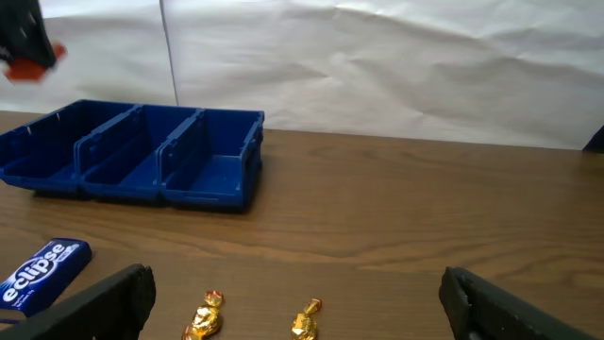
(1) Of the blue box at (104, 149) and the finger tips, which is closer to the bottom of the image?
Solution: The finger tips
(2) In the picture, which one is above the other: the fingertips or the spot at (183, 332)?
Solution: The fingertips
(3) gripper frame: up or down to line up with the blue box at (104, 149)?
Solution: down
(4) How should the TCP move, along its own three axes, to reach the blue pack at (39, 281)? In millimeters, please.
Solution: left: 221 / down: 128 / forward: 105
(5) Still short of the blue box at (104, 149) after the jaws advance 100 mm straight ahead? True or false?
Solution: True
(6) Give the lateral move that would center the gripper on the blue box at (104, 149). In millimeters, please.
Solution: left: 257
